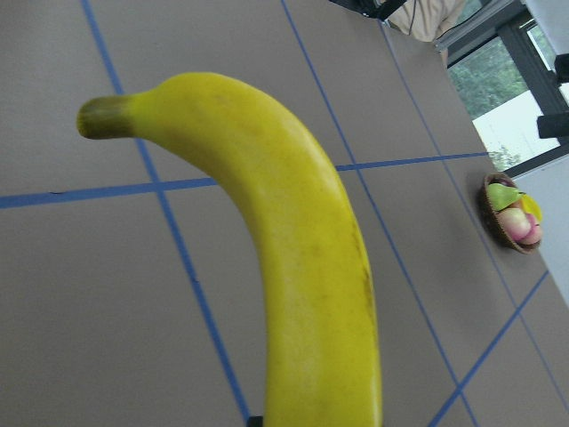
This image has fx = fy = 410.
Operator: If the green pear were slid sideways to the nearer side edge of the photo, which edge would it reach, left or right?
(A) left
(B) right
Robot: (B)
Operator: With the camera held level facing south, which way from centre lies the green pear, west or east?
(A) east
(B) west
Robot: (B)
